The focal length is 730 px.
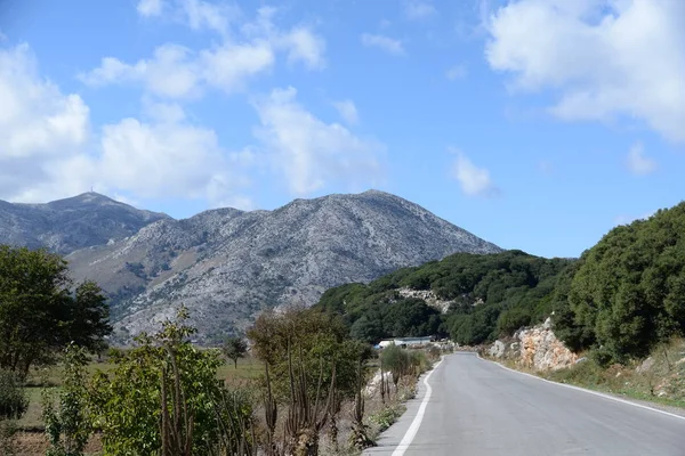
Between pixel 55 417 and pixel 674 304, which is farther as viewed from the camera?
pixel 674 304

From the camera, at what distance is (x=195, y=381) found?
10.1m

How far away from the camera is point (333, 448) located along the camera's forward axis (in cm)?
1198

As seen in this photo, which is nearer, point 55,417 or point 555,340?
point 55,417

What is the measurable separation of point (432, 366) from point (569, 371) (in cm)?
2247

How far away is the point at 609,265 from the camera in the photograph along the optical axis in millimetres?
31984

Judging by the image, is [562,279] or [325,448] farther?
[562,279]

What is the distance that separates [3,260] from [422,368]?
2757 cm

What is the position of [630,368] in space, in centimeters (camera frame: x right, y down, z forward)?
(1119, 548, 2844)

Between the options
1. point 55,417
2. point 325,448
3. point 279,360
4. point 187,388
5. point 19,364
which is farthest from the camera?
point 19,364

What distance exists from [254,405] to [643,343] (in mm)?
18181

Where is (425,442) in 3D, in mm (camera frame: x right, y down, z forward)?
(1430, 3717, 12648)

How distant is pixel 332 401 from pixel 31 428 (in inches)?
762

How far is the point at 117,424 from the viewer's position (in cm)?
984

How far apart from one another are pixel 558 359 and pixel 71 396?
3131 centimetres

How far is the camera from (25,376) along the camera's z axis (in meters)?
39.4

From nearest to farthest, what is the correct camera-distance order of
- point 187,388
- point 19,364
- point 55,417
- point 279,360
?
point 187,388 → point 55,417 → point 279,360 → point 19,364

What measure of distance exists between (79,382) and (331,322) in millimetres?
30547

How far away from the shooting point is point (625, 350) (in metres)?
29.3

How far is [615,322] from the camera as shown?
95.8ft

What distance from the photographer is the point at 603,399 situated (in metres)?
21.0

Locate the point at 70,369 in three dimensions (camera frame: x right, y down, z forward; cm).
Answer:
(-539, 281, 1448)

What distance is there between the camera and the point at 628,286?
29.2 m
